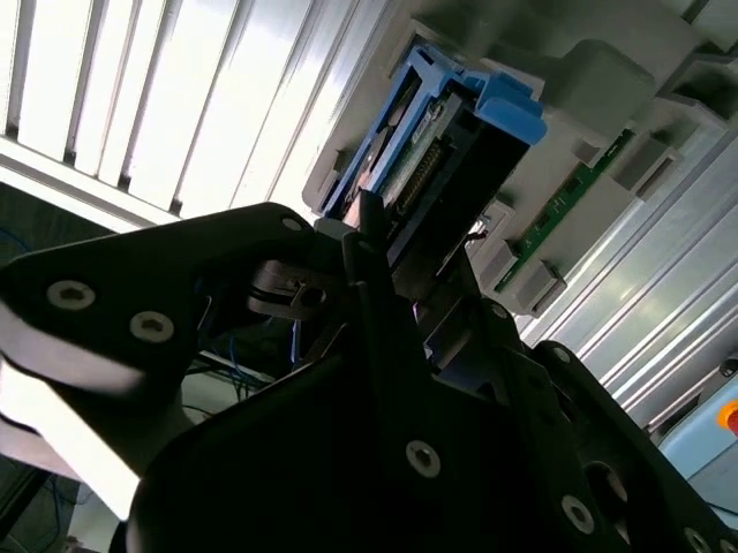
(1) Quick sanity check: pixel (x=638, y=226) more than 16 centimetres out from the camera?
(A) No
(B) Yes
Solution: (B) Yes
